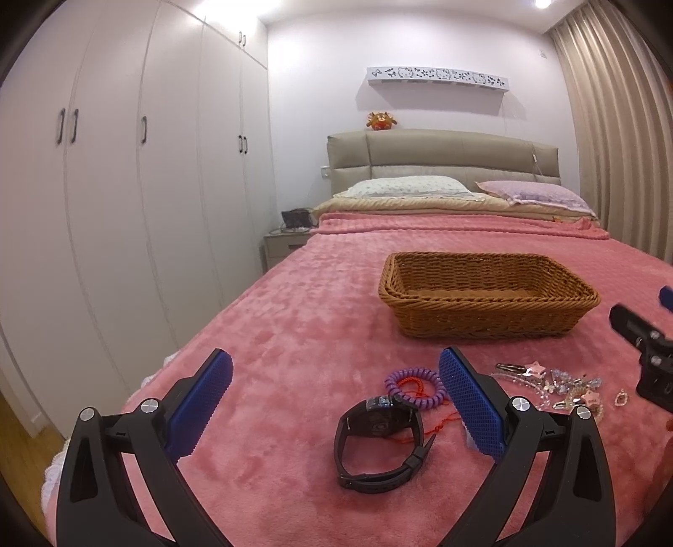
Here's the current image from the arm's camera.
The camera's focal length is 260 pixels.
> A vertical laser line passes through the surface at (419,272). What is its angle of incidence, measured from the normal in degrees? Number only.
72
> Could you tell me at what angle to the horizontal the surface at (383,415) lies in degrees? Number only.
87
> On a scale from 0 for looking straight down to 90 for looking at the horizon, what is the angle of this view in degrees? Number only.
72
